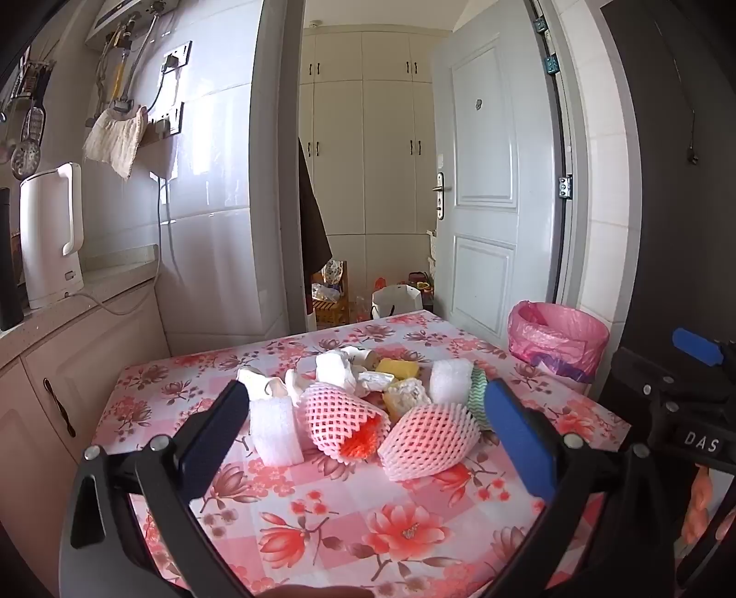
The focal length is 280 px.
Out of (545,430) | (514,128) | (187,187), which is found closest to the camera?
(545,430)

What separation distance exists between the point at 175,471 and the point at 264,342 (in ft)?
1.930

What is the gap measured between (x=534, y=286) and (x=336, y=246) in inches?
66.79

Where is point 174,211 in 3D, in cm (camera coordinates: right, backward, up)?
(-46.4, -54.3, 22.0)

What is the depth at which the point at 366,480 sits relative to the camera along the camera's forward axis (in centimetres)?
28.1

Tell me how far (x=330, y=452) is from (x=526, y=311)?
563mm

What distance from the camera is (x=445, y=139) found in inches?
57.14

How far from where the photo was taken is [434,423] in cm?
28.6

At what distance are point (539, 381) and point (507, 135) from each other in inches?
42.47

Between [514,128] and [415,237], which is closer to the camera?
[514,128]

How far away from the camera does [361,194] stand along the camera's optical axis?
223.1 centimetres

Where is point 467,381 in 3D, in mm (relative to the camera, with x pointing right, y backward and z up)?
(139, -365, -108)

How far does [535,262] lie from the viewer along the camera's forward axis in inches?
39.14

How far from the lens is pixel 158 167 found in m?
0.501

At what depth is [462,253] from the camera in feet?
4.941

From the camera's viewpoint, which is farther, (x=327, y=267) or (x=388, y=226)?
(x=388, y=226)

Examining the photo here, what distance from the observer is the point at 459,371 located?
0.365 metres

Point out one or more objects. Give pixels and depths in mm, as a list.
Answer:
- yellow block [398, 368]: 457 mm
- table [368, 528]: 219 mm
- white ribbed foam sheet [275, 428]: 281 mm
- round bin [558, 340]: 439 mm
